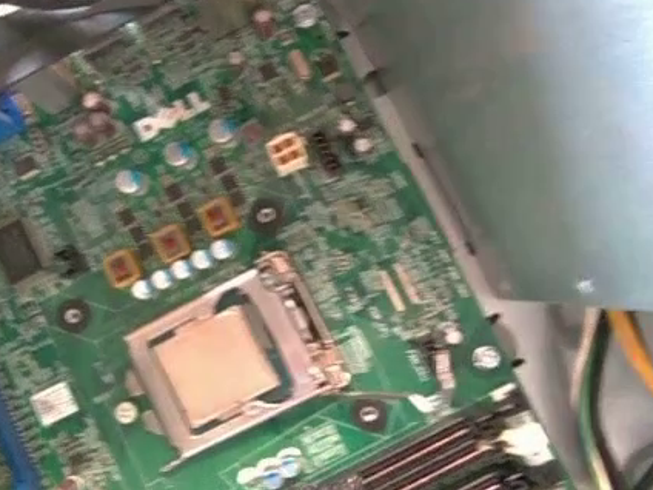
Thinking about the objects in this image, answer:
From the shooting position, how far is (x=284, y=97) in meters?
0.21

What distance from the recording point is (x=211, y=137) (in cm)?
20.4

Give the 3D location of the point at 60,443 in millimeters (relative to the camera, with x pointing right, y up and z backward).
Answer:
(-92, -68, -203)

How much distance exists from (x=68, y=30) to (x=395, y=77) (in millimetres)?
105

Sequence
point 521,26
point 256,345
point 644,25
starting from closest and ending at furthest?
point 644,25, point 521,26, point 256,345

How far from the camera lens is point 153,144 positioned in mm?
210

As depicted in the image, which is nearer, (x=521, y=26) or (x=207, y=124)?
(x=521, y=26)

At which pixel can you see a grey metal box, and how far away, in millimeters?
[565,79], 108 millimeters

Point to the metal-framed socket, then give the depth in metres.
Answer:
[314,332], 0.204 metres

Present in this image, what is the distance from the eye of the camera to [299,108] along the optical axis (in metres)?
0.21

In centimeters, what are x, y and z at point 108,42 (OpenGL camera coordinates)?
(-7.7, 7.1, -21.1)

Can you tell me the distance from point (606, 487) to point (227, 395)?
0.415ft

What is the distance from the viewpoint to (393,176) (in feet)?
0.69

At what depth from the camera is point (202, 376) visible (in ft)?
0.65

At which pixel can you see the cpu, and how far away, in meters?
[213, 365], 0.199 meters

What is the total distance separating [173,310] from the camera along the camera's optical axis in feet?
0.67

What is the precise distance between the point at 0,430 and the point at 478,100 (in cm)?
17.8

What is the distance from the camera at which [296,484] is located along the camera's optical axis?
19.9cm

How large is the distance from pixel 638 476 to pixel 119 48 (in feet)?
0.77

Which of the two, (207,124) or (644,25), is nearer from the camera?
(644,25)
